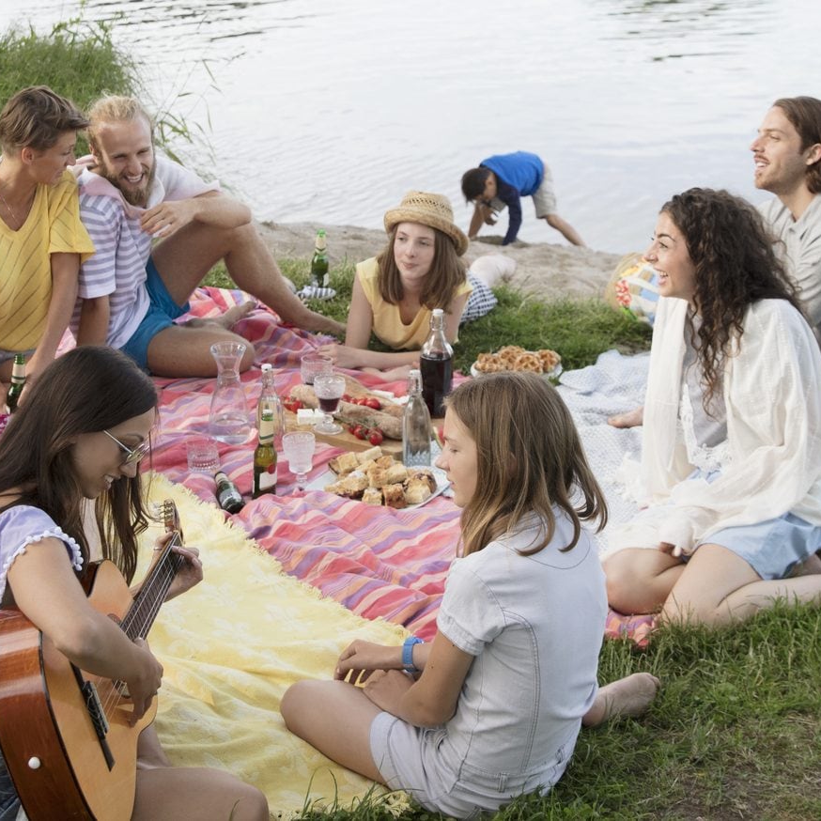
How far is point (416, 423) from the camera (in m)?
5.312
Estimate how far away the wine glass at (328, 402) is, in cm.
558.2
